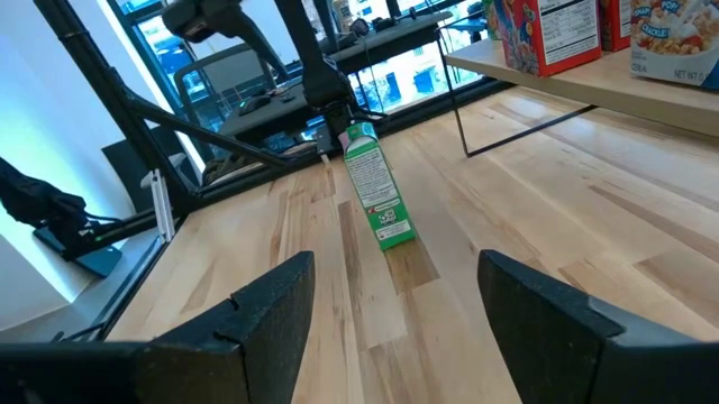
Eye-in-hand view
Of the green box seen at <375, 185> and the red box seen at <618, 26>, the one in front from the camera's view is the red box.
The true width of the green box seen at <375, 185> is 0.04 m.
Taking its longest dimension, the green box seen at <375, 185> measures about 0.14 m.
